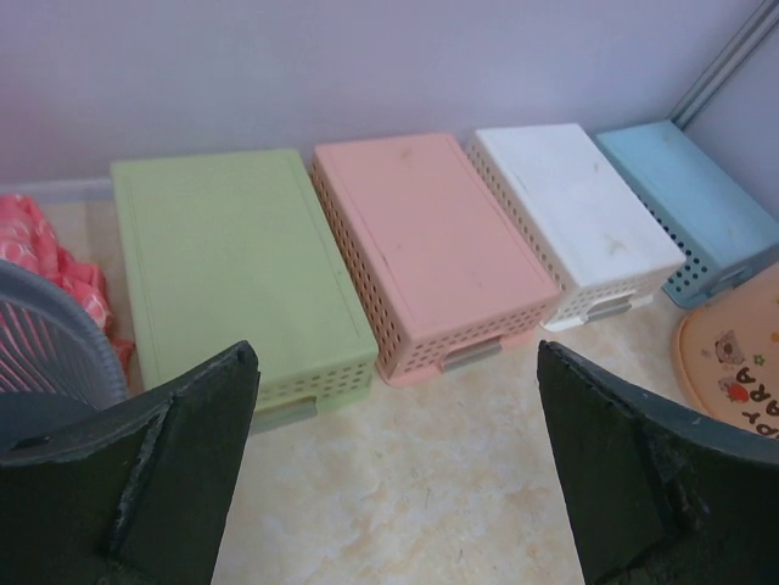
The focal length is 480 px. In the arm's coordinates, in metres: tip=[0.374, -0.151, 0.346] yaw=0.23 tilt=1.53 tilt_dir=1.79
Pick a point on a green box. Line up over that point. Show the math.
Green box: pixel (231, 256)
Spot straight below the gripper: (317, 546)
Offset right in the image ≈ -0.112 m
Offset up in the image ≈ 0.219 m
Image right, in the arm's axes = (cos(yaw), sin(yaw)) = (cos(0.23), sin(0.23)) = (0.974, 0.228)
Image up, in the arm's axes = (-sin(yaw), cos(yaw)) = (-0.228, 0.974)
Move = offset right × image right + offset up × image up = -0.112 × (0.974, 0.228) + 0.219 × (-0.228, 0.974) = (-0.159, 0.188) m
Target = tip + move = (0.374, -0.151) + (-0.159, 0.188) = (0.215, 0.037) m
Distance to move = √((-0.159)² + 0.188²) = 0.246 m
Lined up to begin with (within 0.02 m)? 0.246 ≥ 0.02, so no
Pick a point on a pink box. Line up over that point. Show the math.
Pink box: pixel (426, 244)
Spot straight below the gripper: (317, 546)
Offset right in the image ≈ 0.077 m
Offset up in the image ≈ 0.277 m
Image right, in the arm's axes = (cos(yaw), sin(yaw)) = (cos(0.23), sin(0.23)) = (0.974, 0.228)
Image up, in the arm's axes = (-sin(yaw), cos(yaw)) = (-0.228, 0.974)
Move = offset right × image right + offset up × image up = 0.077 × (0.974, 0.228) + 0.277 × (-0.228, 0.974) = (0.012, 0.287) m
Target = tip + move = (0.374, -0.151) + (0.012, 0.287) = (0.386, 0.136) m
Distance to move = √(0.012² + 0.287²) = 0.287 m
Lined up to begin with (within 0.02 m)? 0.287 ≥ 0.02, so no
